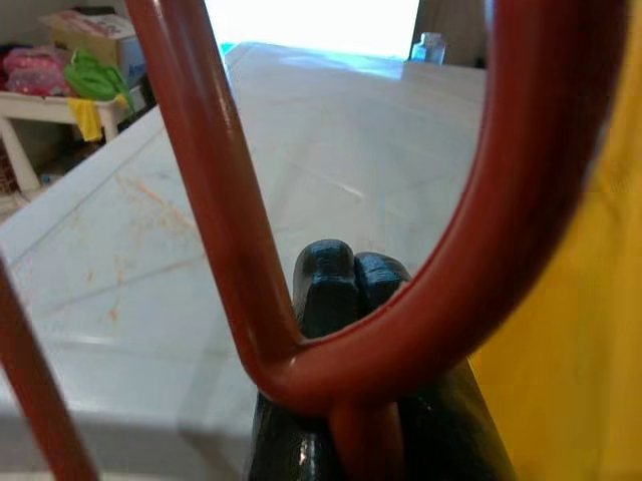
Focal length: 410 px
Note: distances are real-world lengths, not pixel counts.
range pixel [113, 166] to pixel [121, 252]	11 cm
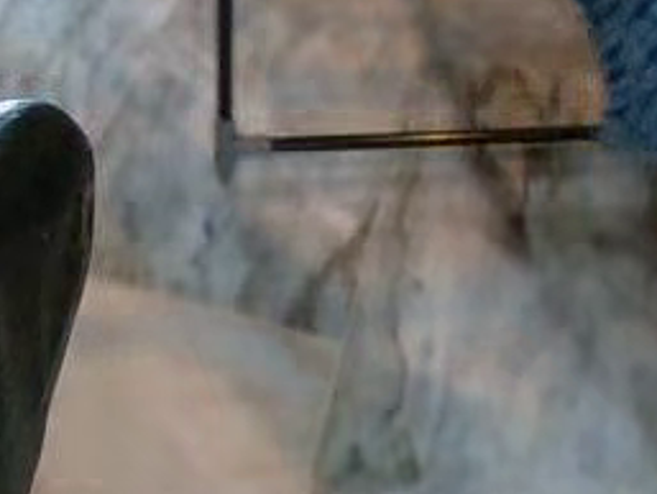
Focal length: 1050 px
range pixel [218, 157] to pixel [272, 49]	19 cm
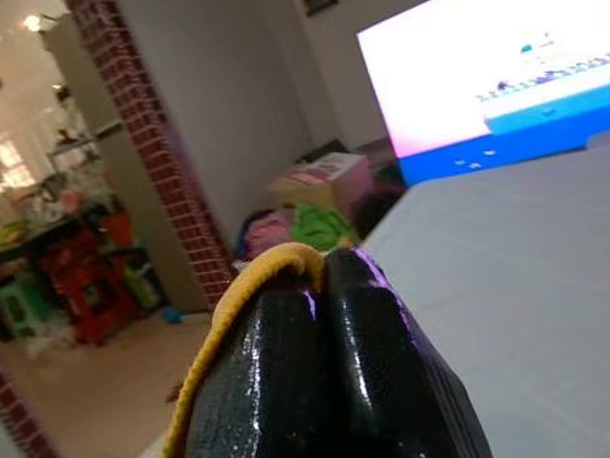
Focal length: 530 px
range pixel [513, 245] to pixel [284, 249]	47 cm
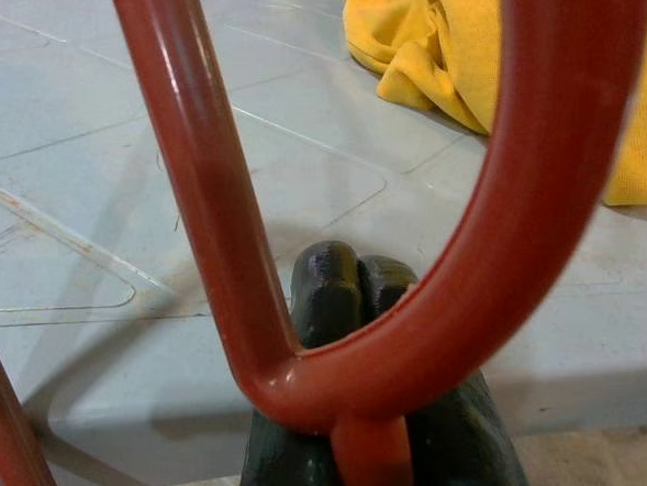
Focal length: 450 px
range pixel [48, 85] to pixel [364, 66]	19 cm
